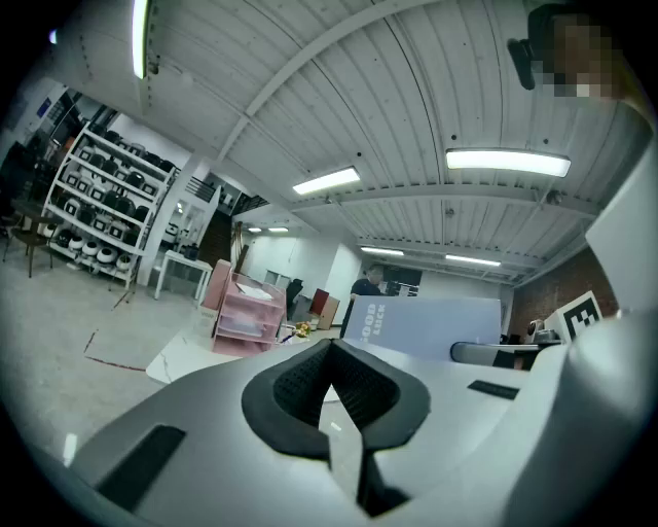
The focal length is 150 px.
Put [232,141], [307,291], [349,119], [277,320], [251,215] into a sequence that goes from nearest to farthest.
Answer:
[277,320]
[349,119]
[232,141]
[307,291]
[251,215]

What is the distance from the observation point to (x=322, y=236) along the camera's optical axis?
4596mm

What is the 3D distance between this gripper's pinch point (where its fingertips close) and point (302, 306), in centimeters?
384.4

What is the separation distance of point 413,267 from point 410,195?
3.103 metres

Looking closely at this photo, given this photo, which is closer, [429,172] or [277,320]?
[277,320]

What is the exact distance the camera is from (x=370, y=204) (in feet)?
9.380

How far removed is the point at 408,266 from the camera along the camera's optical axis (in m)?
4.544

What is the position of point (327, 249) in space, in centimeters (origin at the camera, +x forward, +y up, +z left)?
(432.4, 38.5, 8.9)

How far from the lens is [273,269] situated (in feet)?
17.404

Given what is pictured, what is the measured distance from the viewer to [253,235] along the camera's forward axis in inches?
243.50

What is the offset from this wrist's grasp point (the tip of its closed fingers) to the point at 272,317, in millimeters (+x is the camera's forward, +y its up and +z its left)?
(490, -171, 246)

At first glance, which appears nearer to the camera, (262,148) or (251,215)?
(262,148)

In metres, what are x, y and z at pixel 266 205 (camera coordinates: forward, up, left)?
(4.644, 1.881, 2.067)

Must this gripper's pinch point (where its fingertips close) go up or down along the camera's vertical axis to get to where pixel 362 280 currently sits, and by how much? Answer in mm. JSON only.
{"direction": "down", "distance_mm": 181}

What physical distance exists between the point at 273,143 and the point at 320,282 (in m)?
3.232

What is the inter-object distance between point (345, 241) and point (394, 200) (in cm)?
227.0

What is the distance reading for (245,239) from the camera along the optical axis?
603.5 centimetres

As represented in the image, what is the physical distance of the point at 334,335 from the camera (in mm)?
3848

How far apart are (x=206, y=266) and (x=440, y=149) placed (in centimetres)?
378.6

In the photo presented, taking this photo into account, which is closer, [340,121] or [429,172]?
[340,121]

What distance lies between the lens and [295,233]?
5.307m

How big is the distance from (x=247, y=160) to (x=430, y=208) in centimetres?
350.6

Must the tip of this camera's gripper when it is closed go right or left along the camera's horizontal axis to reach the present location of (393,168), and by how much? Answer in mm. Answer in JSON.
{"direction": "right", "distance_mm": 845}

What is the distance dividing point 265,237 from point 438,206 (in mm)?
6136

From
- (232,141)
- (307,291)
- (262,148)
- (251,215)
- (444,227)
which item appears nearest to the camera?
(232,141)

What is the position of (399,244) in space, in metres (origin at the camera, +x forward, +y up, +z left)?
(3.847, 0.494, -1.801)

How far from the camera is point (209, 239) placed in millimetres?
5058
